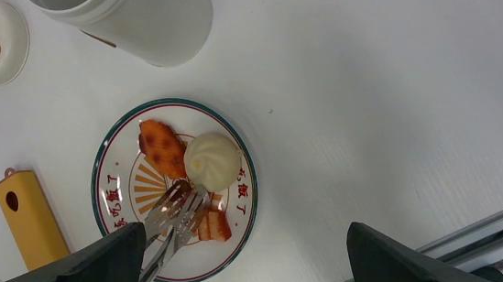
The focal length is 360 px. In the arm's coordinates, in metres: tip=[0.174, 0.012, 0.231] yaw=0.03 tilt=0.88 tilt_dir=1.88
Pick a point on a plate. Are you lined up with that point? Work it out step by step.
Plate: pixel (126, 185)
Spot straight below the gripper: (317, 197)
Error right in the image ~ -0.217 m
Error up in the image ~ 0.012 m
Image right, in the arm's axes = (cos(yaw), sin(yaw)) = (cos(0.03), sin(0.03)) = (1.000, 0.030)
Image up, in the arm's axes = (-sin(yaw), cos(yaw)) = (-0.030, 1.000)
Move = error right * image right + error up * image up = -0.217 * (1.000, 0.030) + 0.012 * (-0.030, 1.000) = (-0.217, 0.005) m
New position = tip + move = (0.174, 0.012) + (-0.217, 0.005) = (-0.043, 0.017) m
Distance to move = sqrt((-0.217)**2 + 0.005**2) = 0.217 m
Lined up (within 0.02 m)? 0.217 >= 0.02, so no
